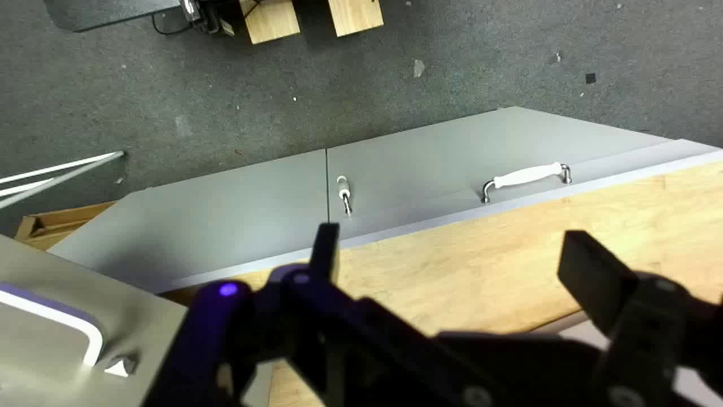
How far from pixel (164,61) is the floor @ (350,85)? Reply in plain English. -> As the crow flies, the floor @ (350,85) to pixel (164,61) is 0.60 meters.
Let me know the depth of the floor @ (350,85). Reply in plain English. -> Relative to the camera, the floor @ (350,85) sits at a depth of 1.39 meters.
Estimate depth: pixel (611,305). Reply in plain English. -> In camera coordinates, pixel (611,305) has a depth of 0.12 meters.
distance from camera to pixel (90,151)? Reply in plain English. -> The distance from the camera to pixel (90,151) is 1.38 meters.
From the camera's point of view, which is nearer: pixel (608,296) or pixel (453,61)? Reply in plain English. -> For pixel (608,296) versus pixel (453,61), closer to the camera is pixel (608,296).
